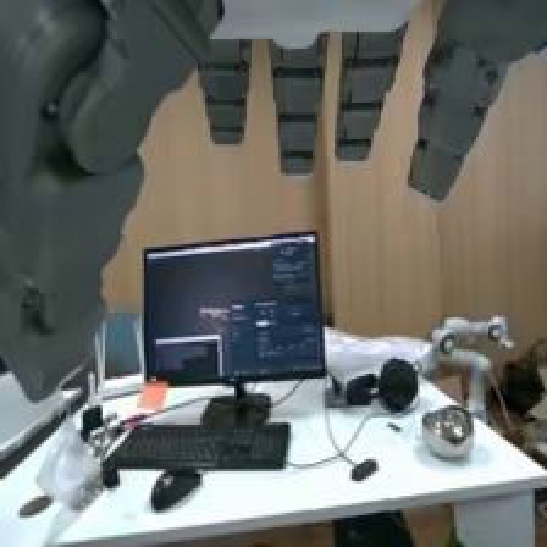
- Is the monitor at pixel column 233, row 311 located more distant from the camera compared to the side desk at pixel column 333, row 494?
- yep
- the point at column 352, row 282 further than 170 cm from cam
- yep
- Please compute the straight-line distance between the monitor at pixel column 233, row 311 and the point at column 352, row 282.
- 166.0 cm
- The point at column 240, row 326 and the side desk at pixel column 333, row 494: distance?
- 45.8 cm
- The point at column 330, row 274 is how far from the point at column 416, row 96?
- 120.2 cm
